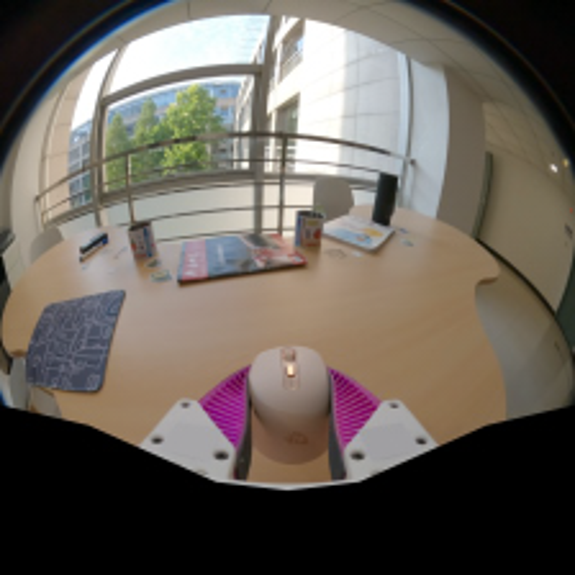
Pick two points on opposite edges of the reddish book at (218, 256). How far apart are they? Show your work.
Actual size ≈ 26.6 cm
Edge pixels: (180, 262), (290, 247)
Apparent size = sqrt((290 - 180)^2 + (262 - 247)^2) = 111 px
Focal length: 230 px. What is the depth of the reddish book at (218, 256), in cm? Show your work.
Depth = focal length * actual size / apparent size = 230 * 26.6 / 111 = 55.1 cm
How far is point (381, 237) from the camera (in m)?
0.661
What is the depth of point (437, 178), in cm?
159.8
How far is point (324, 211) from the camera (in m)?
1.483
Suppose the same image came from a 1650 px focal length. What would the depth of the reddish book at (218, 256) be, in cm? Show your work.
Depth = focal length * actual size / apparent size = 1650 * 26.6 / 111 = 395.4 cm
